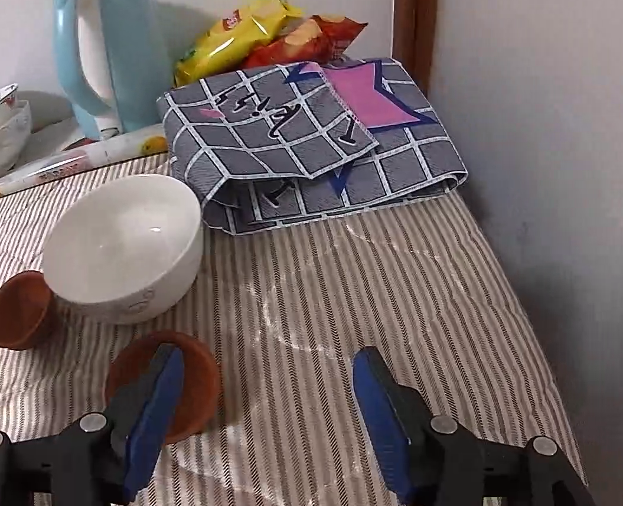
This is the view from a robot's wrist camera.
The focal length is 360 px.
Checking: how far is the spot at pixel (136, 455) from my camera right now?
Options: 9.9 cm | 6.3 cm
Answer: 6.3 cm
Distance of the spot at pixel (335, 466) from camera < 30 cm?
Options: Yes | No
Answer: Yes
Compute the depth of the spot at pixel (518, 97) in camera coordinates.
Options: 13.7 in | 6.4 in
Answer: 13.7 in
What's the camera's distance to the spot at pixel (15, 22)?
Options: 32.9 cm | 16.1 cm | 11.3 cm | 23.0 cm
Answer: 32.9 cm
